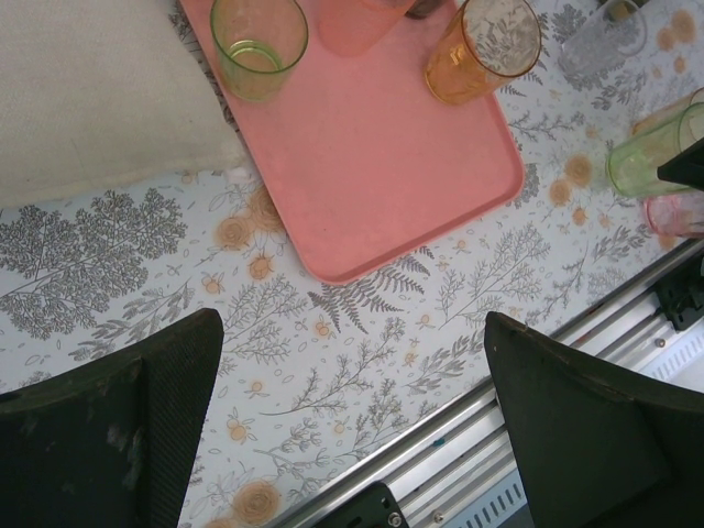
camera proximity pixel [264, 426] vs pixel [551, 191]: Pixel [264, 426]
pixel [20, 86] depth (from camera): 23.7 cm
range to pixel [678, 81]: 56.6 cm
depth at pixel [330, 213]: 41.3 cm
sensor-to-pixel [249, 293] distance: 39.0 cm
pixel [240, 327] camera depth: 38.6 cm
